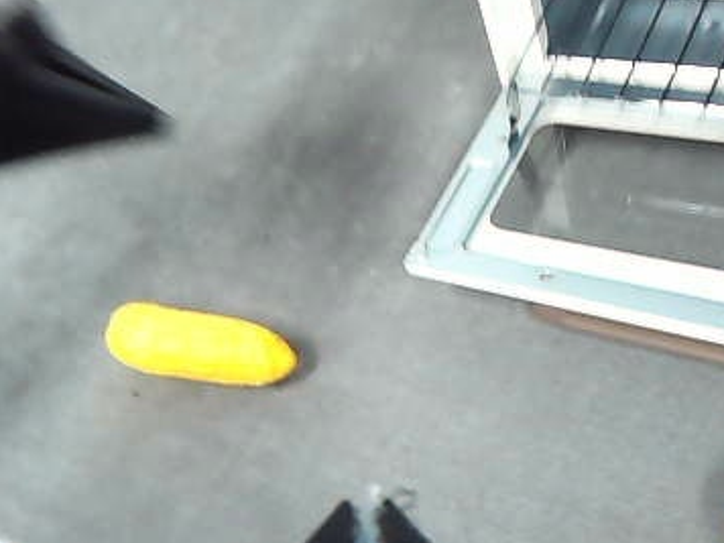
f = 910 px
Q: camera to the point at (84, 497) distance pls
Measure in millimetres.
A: Estimated at 561 millimetres.
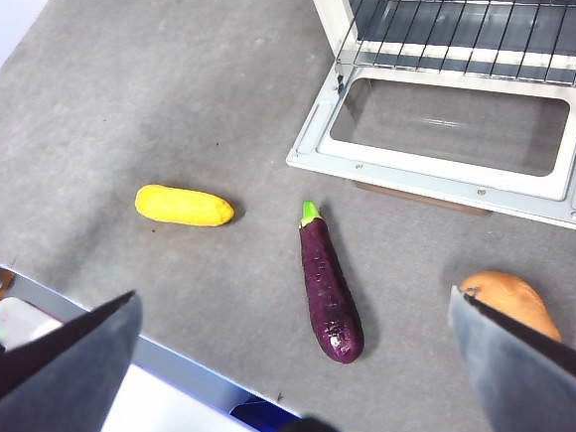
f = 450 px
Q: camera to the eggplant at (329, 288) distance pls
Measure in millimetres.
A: Estimated at 426 millimetres.
